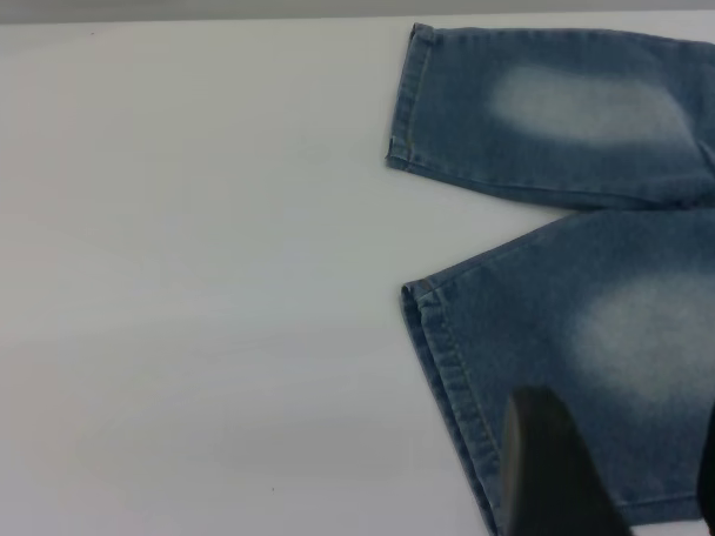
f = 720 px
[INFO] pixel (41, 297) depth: 50.2 centimetres.
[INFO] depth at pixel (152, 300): 50.4 centimetres.
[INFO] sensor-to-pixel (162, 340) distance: 48.6 centimetres.
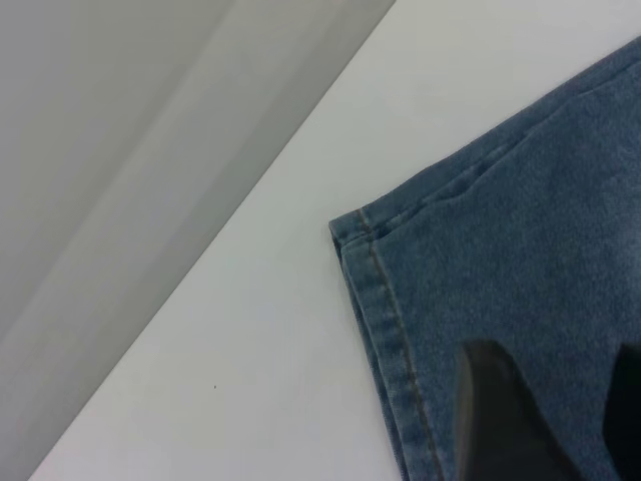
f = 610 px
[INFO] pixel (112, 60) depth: 31.7 centimetres.
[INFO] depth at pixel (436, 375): 27.8 centimetres.
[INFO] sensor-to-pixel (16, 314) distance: 36.9 centimetres.
